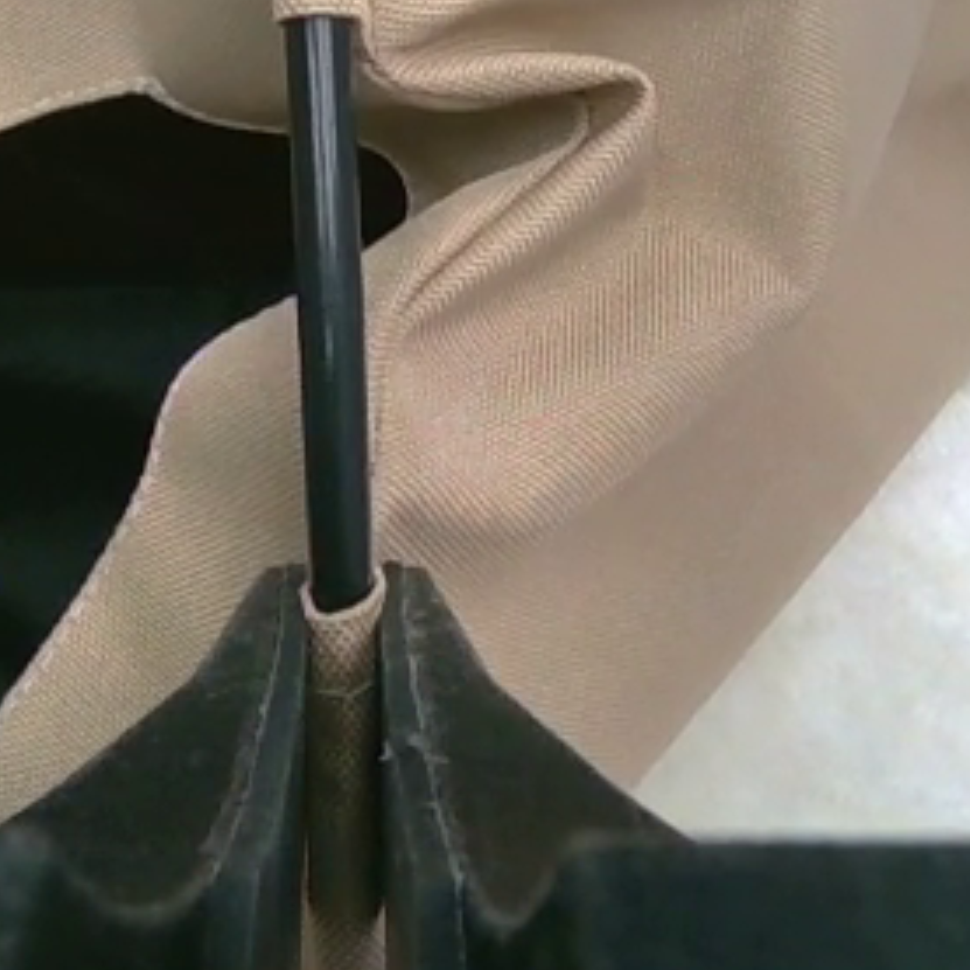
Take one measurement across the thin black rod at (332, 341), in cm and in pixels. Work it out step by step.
True size: about 5.2 cm
Endpoints: (319, 18), (343, 606)
Size in pixels = sqrt((343 - 319)^2 + (606 - 18)^2) = 588 px
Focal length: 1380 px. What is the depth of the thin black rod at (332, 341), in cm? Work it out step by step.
Distance from the camera = focal length * true size / size in pixels = 1380 * 5.2 / 588 = 12.2 cm
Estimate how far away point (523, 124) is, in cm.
15.3
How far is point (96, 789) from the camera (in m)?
0.086
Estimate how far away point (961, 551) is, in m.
0.353
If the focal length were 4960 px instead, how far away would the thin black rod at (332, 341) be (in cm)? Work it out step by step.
Distance from the camera = focal length * true size / size in pixels = 4960 * 5.2 / 588 = 43.9 cm
